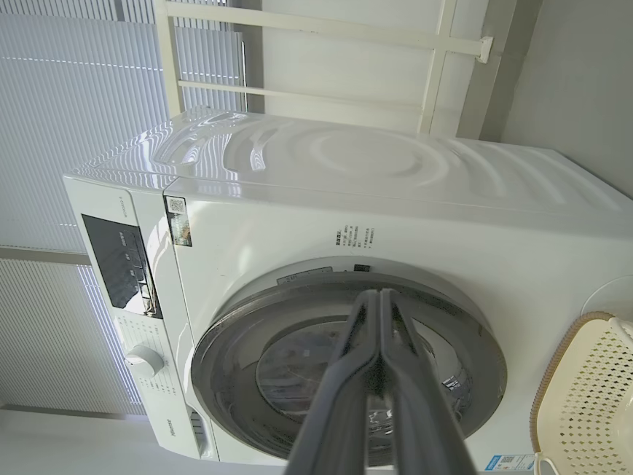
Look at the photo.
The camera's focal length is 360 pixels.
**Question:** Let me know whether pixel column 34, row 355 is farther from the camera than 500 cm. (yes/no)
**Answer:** no

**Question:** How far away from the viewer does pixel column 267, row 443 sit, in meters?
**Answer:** roughly 0.627 m

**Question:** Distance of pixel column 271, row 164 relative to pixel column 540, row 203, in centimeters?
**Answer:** roughly 38.5 cm

